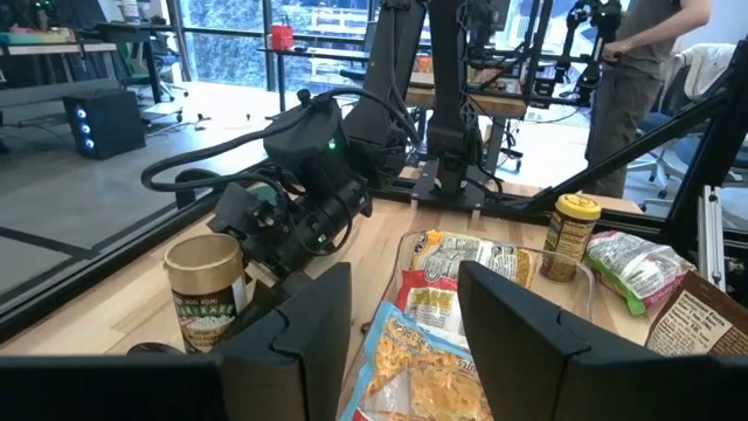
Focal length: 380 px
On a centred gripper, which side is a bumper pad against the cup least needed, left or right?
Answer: Right
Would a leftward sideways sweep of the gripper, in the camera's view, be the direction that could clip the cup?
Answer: Yes
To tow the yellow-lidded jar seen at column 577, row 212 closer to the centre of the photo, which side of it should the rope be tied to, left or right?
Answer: Left
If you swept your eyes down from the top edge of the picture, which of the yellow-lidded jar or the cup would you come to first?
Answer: The yellow-lidded jar
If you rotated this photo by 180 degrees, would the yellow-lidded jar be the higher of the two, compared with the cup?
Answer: No
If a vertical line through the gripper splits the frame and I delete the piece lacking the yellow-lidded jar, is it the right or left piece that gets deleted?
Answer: Left
